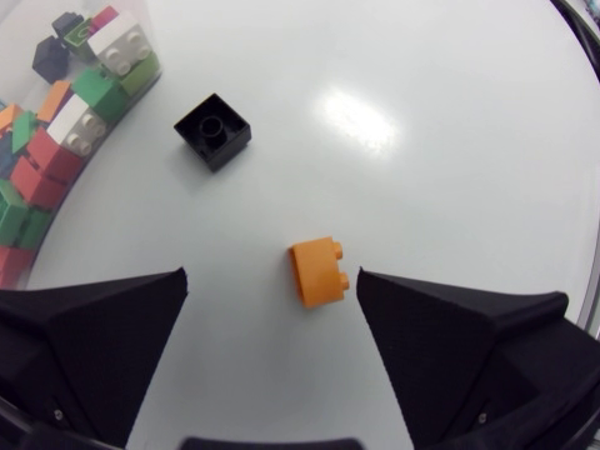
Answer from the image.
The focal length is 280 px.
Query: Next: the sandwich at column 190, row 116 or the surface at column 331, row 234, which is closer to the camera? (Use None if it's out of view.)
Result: None
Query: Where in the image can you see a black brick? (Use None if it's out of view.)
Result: column 214, row 130
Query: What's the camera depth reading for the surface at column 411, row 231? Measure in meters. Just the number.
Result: 0.173
